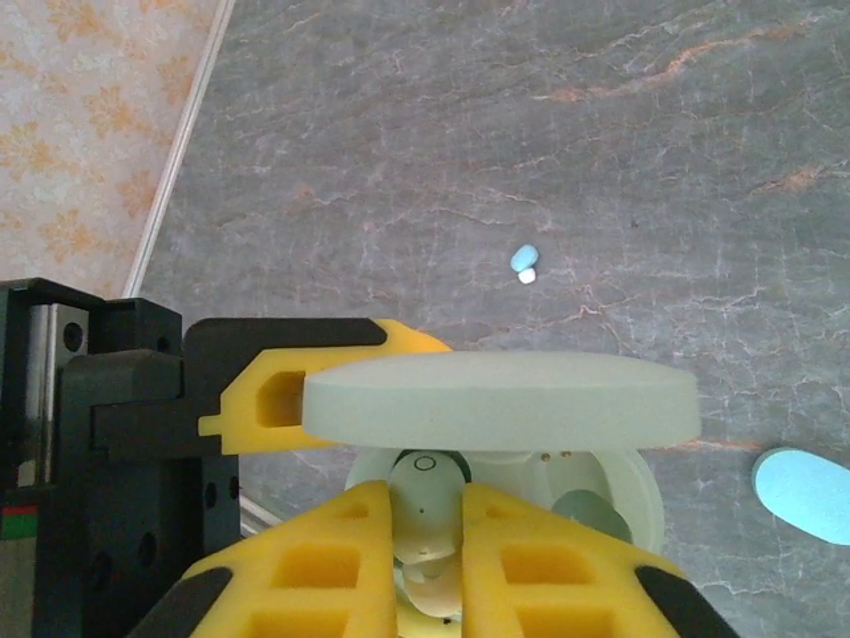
Question: Suppose scene points in front of the lens get negative z values. Which object's z is the minimum of the two, the whitish-mint earbud at (432, 511) or the light teal earbud at (525, 261)?
Answer: the light teal earbud

Question: If this image were a map with north pointing down, which of the light teal earbud at (525, 261) or the lid at (498, 400) would lie further north?
Answer: the lid

